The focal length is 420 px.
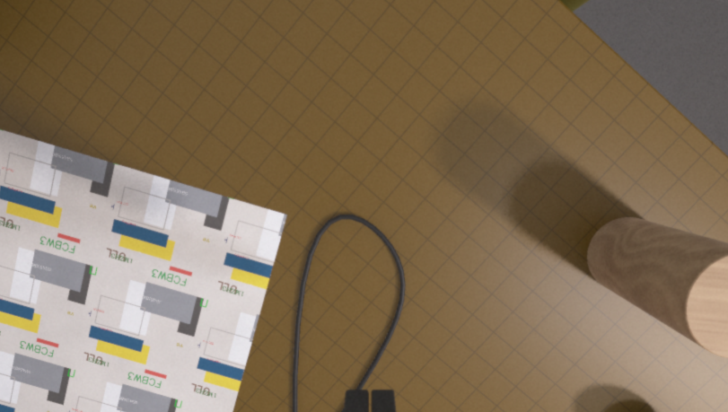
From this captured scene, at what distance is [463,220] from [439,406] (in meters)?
0.125

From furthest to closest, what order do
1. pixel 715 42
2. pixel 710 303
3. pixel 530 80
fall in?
pixel 715 42 → pixel 530 80 → pixel 710 303

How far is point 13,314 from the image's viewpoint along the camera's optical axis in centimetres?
27.7

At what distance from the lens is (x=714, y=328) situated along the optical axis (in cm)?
17.7

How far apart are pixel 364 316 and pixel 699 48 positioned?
1160 mm

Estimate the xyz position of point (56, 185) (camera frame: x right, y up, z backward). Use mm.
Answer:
(-192, 13, -264)

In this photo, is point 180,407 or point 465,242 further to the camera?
point 180,407

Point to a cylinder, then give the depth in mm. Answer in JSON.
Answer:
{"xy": [678, 280], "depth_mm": 182}

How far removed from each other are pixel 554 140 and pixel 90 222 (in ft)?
0.958

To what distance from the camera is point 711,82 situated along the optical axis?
993 millimetres

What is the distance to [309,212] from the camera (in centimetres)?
26.1

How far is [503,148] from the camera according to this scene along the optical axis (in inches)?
9.91

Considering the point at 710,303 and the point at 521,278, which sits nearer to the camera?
the point at 710,303

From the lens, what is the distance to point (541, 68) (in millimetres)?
244

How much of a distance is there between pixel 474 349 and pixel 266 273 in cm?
14.3

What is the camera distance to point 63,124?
25.8 cm

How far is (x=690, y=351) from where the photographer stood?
26.6cm

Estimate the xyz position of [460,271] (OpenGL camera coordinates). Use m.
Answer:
(0.061, -0.041, -0.263)
